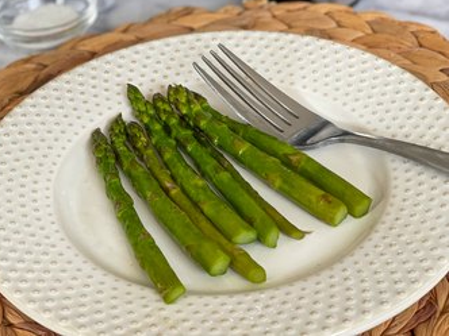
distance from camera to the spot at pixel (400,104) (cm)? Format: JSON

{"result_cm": 91.0}

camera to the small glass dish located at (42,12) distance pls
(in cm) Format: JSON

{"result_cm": 108.3}

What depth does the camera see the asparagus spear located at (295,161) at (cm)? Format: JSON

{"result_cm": 87.9}

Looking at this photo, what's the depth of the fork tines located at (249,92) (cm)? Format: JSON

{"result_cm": 93.0}

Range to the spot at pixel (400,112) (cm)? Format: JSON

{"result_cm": 90.6}

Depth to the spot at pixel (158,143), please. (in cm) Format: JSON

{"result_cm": 90.7}

